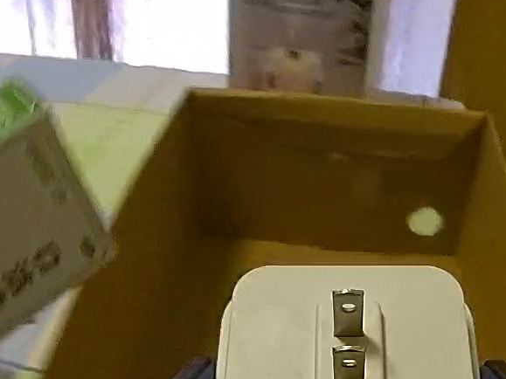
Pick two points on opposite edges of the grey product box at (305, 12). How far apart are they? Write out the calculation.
True size ≈ 14.0 cm
Edges: (230, 7), (386, 19)
Apparent size = √((386 − 230)² + (19 − 7)²) = 156 px
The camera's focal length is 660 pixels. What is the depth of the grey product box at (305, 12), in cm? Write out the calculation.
Distance from the camera = focal length × true size ÷ apparent size = 660 × 14.0 ÷ 156 = 59.2 cm
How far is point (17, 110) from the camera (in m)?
0.156
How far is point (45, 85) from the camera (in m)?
0.704
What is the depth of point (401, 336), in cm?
13.4
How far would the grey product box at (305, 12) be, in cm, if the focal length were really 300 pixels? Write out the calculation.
Distance from the camera = focal length × true size ÷ apparent size = 300 × 14.0 ÷ 156 = 26.9 cm
